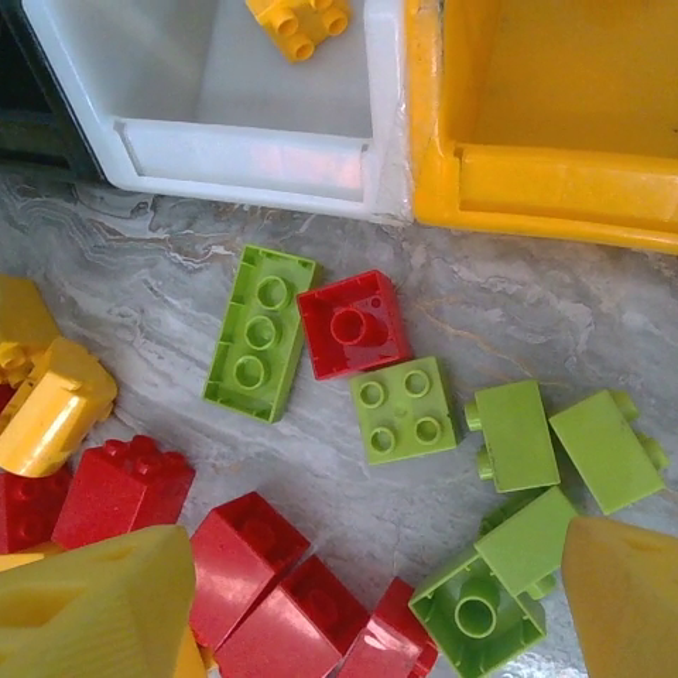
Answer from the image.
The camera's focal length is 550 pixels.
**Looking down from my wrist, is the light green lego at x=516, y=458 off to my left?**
no

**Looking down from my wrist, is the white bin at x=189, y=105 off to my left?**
yes

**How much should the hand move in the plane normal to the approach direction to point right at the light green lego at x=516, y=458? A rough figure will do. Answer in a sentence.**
Aligning the claw with the light green lego at x=516, y=458 in the gripper frame takes 4 centimetres right and 3 centimetres down.

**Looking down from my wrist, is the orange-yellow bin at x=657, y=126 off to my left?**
no

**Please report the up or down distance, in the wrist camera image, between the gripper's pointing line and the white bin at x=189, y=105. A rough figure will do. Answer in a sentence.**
Viewed through the wrist-mounted camera, the white bin at x=189, y=105 is displaced vertically from the gripper's boresight by 6 centimetres up.

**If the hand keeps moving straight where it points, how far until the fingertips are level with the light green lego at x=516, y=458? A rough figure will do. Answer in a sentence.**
Only counting the approach direction, the light green lego at x=516, y=458 is forward of the fingertip plane by 6 centimetres.

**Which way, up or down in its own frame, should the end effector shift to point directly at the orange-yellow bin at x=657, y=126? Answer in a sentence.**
In the gripper's frame, the vertical direction toward the orange-yellow bin at x=657, y=126 is up.

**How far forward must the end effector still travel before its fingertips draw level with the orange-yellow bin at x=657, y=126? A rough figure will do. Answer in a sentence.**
Depth-wise, along the approach, the orange-yellow bin at x=657, y=126 lies in front of the fingers by 13 centimetres.

